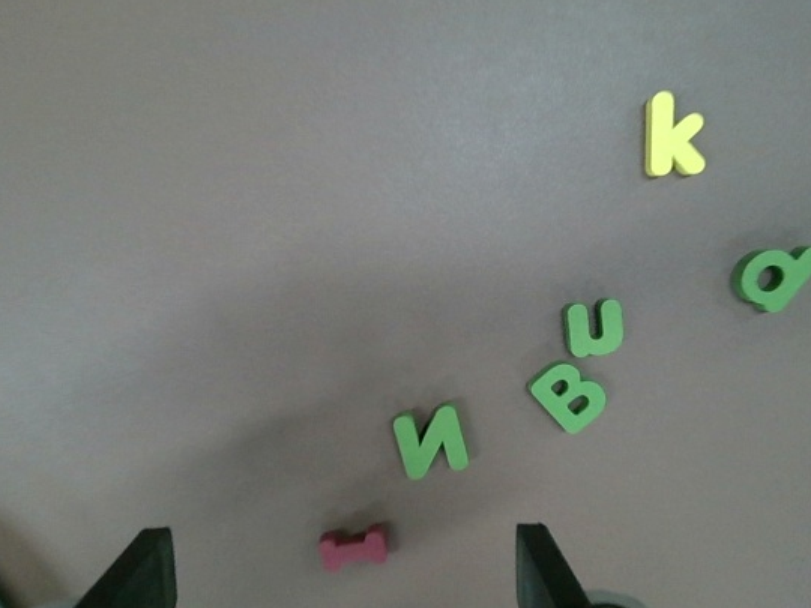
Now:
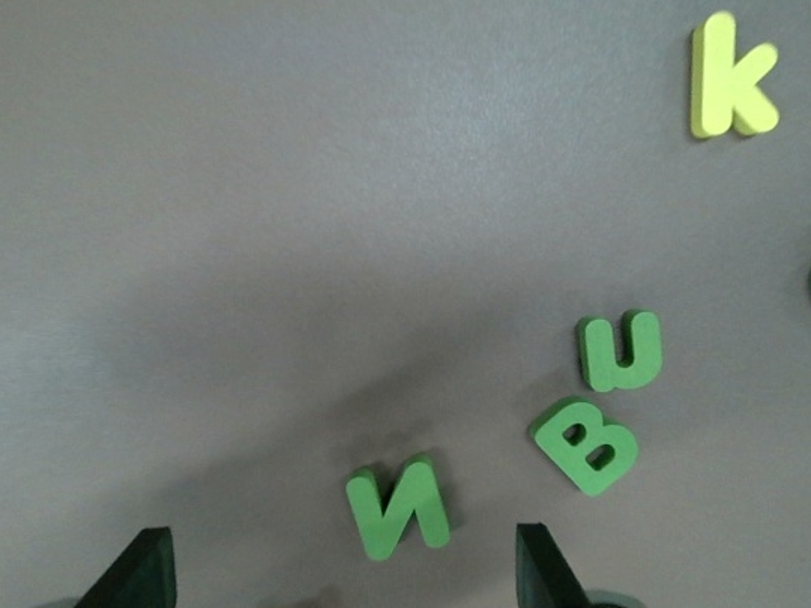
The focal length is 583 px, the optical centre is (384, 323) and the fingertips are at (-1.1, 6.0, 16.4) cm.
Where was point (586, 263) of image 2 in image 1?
[569, 264]
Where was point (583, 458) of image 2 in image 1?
[566, 405]
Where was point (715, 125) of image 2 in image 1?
[661, 168]
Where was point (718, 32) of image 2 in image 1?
[662, 104]
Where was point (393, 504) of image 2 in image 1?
[427, 439]
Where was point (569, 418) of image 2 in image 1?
[556, 375]
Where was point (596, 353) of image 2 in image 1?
[576, 329]
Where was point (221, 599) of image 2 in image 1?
[297, 509]
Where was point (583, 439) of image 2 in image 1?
[566, 391]
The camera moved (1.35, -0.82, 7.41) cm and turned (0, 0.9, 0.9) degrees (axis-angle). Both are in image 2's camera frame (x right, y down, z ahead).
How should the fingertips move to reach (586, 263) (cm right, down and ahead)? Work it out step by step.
Match in image 1: (569, 264)
Lens distortion: small
With the camera's turn undone = (569, 264) rotated by (0, -0.9, -0.9) degrees = (558, 261)
Disparity in x = 558 − 586 = -28 px
Pixels from centre = 558 − 384 = 174 px
Depth = (focal length × move right − pixels from centre × move ahead) / disparity = (583 × 1.35 − 174 × 7.41) / (-28) = (787.05 − 1289.34) / (-28) = -502.29 / (-28) = 17.9 cm
Right of the camera = (x − centre x) × depth / focal length = (586 − 384) × 17.9 / 583 = 6.2 cm
Down from the camera = (y − centre y) × depth / focal length = (263 − 323) × 17.9 / 583 = -1.8 cm
Offset = (right, down, depth) − fingertips = (6.2, -1.8, 17.9) − (-1.1, 6.0, 16.4) = (7.3, -7.8, 1.5) cm
Between the fingers? no
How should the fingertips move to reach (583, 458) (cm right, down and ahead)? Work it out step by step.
Match in image 1: (566, 405)
Lens distortion: small
With the camera's turn undone = (566, 405) rotated by (0, -0.9, -0.9) degrees = (557, 402)
Disparity in y = 402 − 458 = -56 px
Pixels from centre = 402 − 323 = 79 px
Depth = (focal length × move down − pixels from centre × move ahead) / disparity = (583 × (-0.82) − 79 × 7.41) / (-56) = (-478.06 − 585.39) / (-56) = -1063.45 / (-56) = 19.0 cm
Right of the camera = (x − centre x) × depth / focal length = (583 − 384) × 19.0 / 583 = 6.5 cm
Down from the camera = (y − centre y) × depth / focal length = (458 − 323) × 19.0 / 583 = 4.4 cm
Offset = (right, down, depth) − fingertips = (6.5, 4.4, 19.0) − (-1.1, 6.0, 16.4) = (7.6, -1.6, 2.6) cm
Between the fingers? no
